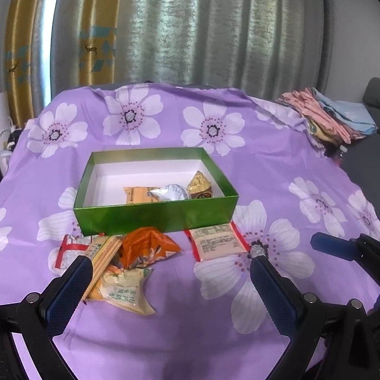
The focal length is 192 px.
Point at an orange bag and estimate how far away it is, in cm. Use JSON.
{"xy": [149, 247], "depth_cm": 25.8}
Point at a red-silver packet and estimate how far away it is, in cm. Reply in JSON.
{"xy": [70, 247], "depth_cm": 26.2}
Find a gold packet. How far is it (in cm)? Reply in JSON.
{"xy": [200, 186], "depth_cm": 36.4}
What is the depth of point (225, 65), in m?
0.885
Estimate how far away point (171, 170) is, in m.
0.477
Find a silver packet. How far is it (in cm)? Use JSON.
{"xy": [171, 192], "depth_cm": 33.8}
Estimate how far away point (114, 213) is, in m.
0.278
